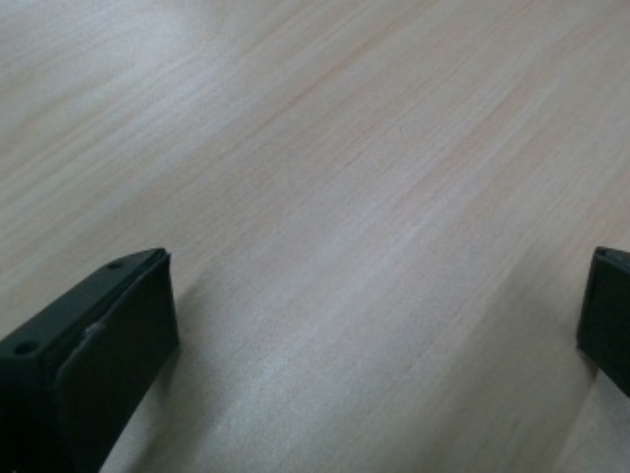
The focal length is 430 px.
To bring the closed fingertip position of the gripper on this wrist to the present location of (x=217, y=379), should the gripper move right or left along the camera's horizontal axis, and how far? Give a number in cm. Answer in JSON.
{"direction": "left", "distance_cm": 3.8}

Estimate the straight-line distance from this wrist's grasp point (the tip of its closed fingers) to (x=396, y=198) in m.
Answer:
0.022

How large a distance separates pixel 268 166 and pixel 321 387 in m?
0.064

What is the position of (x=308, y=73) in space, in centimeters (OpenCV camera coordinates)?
(-0.2, -5.4, 14.2)

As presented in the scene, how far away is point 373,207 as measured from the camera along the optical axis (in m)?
0.120

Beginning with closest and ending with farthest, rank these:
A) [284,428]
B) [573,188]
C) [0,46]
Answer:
[284,428], [573,188], [0,46]

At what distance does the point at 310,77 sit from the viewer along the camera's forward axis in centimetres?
14.2

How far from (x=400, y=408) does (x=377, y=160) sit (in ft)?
0.226

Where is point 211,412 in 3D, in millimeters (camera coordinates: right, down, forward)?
(-23, 40, 98)

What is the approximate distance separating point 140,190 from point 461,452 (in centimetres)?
10.8

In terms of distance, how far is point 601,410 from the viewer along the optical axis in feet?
0.315

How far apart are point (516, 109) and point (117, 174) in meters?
0.124

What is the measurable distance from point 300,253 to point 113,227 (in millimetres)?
52

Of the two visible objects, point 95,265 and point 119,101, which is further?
point 119,101

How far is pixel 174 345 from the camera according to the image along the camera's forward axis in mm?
101

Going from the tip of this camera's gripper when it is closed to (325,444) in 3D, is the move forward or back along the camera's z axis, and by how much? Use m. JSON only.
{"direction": "back", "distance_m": 0.018}

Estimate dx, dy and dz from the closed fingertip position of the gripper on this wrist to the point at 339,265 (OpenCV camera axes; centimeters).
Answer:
(-0.8, 0.0, 0.1)

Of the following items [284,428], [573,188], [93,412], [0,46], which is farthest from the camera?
[0,46]

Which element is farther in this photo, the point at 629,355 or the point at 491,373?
the point at 491,373

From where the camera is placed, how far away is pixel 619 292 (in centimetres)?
7.6

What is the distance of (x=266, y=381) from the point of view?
0.101m

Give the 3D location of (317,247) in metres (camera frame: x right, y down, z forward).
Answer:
(0.001, 0.003, 0.116)

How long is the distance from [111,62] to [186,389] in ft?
0.368

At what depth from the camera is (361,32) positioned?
15.0 cm

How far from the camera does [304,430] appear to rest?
0.096 metres

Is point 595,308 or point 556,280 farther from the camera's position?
point 556,280

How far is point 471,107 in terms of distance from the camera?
0.439 ft
